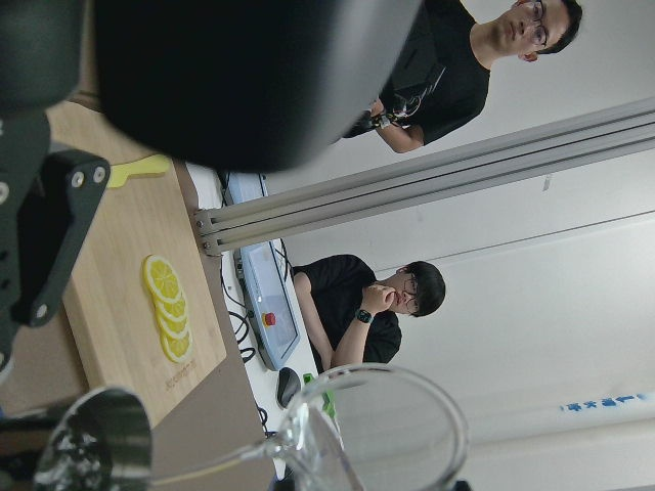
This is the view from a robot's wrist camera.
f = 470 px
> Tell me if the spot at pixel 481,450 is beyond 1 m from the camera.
yes
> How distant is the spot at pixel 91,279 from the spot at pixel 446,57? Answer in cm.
144.2 cm
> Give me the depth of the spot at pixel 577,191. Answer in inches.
94.1 in
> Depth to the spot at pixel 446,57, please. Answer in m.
1.565 m
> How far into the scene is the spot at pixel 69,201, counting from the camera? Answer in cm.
14.4 cm
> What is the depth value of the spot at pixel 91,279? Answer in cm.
42.9 cm
